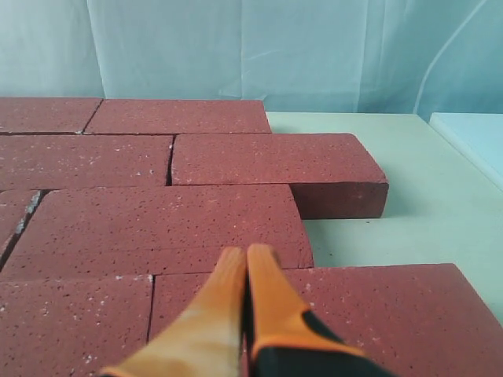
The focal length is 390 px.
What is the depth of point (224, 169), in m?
0.426
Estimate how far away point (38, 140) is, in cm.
46.5
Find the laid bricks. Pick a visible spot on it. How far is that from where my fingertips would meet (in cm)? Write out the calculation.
Where the fingertips would meet: at (248, 275), depth ≈ 12.0 cm
Laid bricks: at (158, 223), depth ≈ 34.3 cm
Ahead = object depth - fingertip depth = 34.3 - 12.0 = 22.3 cm
Right of the fingertips ≈ -8.1 cm
Down from the fingertips ≈ 1.3 cm
Total distance = √(ahead² + right² + down²) = √(22.3² + (-8.1)² + 1.3²) = 23.8 cm
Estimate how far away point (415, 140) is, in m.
0.627
